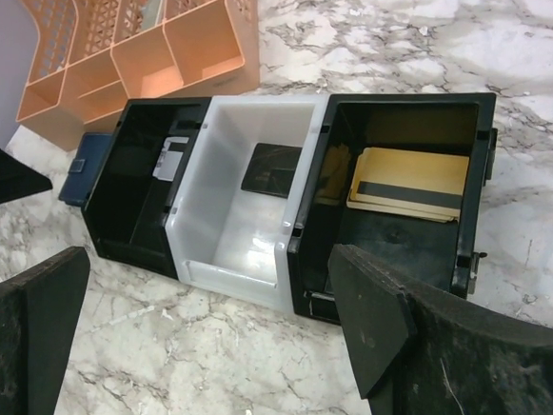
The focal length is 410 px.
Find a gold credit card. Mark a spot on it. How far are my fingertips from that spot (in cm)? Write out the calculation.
Where the fingertips would meet: at (209, 252), depth ≈ 14.9 cm
Gold credit card: at (411, 180), depth ≈ 35.4 cm
Ahead = object depth - fingertip depth = 35.4 - 14.9 = 20.5 cm
Right of the fingertips ≈ 16.4 cm
Down from the fingertips ≈ -3.7 cm
Total distance = sqrt(ahead^2 + right^2 + down^2) = sqrt(20.5^2 + 16.4^2 + (-3.7)^2) = 26.5 cm
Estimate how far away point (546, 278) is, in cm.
29.3
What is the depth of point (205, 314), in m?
0.41
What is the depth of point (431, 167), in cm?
35.0
